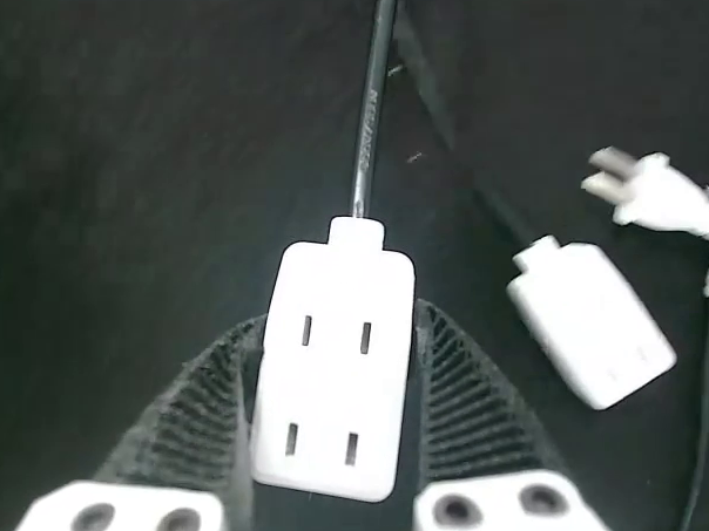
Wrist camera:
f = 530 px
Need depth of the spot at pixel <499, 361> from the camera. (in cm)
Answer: 19.6 centimetres
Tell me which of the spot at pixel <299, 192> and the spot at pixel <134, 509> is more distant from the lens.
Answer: the spot at pixel <299, 192>
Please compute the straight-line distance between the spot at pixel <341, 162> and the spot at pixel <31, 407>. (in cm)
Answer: 14.2 centimetres
